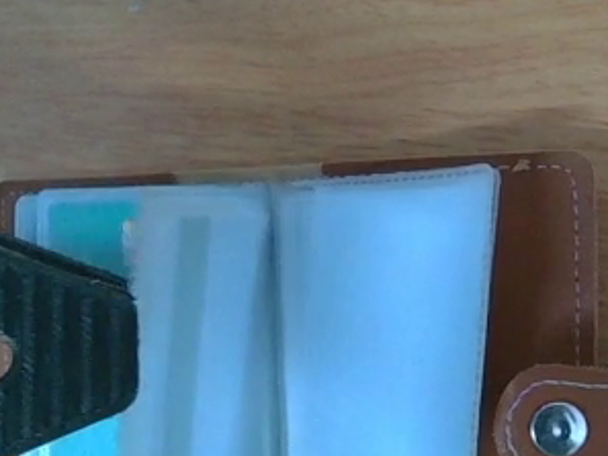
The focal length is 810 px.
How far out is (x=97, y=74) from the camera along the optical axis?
0.709 feet

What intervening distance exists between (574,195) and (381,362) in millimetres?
50

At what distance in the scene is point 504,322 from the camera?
0.476ft

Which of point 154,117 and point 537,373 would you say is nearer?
point 537,373

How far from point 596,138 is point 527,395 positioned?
0.182ft

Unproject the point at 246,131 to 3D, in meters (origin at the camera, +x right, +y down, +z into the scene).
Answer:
(-0.013, -0.023, 0.194)

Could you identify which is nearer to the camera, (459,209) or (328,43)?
(459,209)

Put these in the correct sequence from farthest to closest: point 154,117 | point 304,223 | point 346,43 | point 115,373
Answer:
point 154,117
point 346,43
point 304,223
point 115,373

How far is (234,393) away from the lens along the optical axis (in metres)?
0.159

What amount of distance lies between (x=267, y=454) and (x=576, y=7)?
0.107 metres

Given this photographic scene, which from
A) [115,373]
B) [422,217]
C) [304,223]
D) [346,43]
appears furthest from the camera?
[346,43]

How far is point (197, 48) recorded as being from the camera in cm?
20.1

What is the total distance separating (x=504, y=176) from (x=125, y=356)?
0.258 ft

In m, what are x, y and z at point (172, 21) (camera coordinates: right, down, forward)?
(-0.032, -0.051, 0.204)

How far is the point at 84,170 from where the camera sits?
0.715ft

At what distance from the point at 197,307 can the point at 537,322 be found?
0.064 metres

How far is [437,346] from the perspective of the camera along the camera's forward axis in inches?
4.95

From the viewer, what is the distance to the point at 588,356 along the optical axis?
0.144m

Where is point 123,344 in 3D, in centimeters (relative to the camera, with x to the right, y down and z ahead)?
(-2.3, 1.5, 10.8)

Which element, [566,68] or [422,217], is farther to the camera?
[566,68]

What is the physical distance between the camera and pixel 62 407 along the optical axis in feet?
0.344

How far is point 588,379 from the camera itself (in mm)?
132
